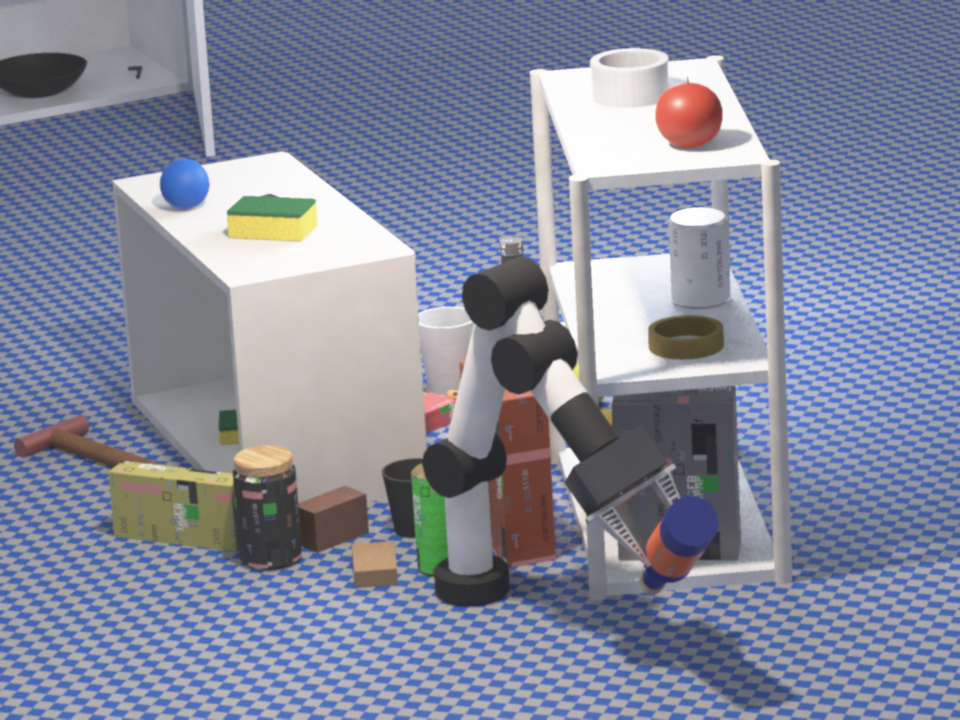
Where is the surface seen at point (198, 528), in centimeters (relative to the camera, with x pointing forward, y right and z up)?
(504.3, -35.4, -21.2)

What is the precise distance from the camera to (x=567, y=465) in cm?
520.1

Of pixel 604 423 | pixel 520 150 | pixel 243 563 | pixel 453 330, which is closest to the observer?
pixel 604 423

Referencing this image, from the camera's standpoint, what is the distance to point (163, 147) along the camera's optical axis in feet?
21.891

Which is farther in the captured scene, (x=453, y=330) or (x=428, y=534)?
(x=453, y=330)

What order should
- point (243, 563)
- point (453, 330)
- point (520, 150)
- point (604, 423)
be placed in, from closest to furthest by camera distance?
point (604, 423) → point (243, 563) → point (453, 330) → point (520, 150)

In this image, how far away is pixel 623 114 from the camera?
4884 mm

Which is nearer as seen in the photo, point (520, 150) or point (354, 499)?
point (354, 499)

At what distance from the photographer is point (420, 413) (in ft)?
16.904

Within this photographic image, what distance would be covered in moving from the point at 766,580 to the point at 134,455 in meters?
0.926

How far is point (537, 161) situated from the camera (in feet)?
16.765

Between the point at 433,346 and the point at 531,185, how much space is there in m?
0.942

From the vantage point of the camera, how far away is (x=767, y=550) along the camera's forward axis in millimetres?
4904

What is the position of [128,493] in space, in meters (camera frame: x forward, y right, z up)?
(5.068, -0.444, -0.169)

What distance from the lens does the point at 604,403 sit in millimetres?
5449

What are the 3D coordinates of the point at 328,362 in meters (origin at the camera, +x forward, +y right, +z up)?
(5.081, -0.192, -0.003)

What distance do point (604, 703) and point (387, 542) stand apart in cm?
51.7

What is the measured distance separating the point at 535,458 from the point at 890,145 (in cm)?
173.7

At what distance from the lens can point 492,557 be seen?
4.882m

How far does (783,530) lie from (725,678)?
28.4 centimetres

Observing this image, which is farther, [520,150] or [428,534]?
[520,150]

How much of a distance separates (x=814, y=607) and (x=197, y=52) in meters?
2.143

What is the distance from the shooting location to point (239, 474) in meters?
4.942
